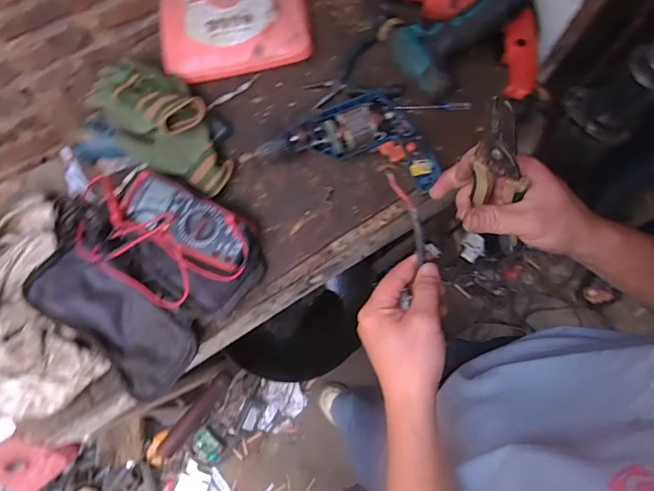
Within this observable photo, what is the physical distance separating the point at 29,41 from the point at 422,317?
2.768ft

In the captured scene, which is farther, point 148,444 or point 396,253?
point 148,444

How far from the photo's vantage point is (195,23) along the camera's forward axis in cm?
70.5

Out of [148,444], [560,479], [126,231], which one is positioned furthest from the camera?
[148,444]

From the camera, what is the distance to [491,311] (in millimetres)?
1447

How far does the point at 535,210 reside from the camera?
0.383 m

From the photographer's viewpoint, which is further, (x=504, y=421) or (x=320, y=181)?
(x=320, y=181)

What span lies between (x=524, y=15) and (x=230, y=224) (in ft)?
1.703

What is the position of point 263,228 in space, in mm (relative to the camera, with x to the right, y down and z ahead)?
(-95, -25, 679)

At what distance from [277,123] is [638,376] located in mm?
578

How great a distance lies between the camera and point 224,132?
0.691m

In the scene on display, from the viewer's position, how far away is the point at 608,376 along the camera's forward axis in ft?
1.060

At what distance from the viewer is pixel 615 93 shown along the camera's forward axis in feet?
4.672

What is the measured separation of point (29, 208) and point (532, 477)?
0.698m

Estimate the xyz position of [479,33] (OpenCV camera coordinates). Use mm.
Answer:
(225, -313, 673)

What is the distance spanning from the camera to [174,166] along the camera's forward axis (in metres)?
0.687

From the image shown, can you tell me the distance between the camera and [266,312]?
28.13 inches

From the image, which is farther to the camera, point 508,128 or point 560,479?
point 508,128

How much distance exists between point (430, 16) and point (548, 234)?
47.9 centimetres

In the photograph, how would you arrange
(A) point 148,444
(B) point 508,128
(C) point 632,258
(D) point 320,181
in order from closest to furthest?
1. (B) point 508,128
2. (C) point 632,258
3. (D) point 320,181
4. (A) point 148,444

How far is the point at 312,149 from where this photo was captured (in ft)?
2.223

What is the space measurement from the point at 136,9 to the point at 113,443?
1022mm

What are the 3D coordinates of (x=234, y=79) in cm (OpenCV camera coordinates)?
(-14.8, -26.7, 73.5)
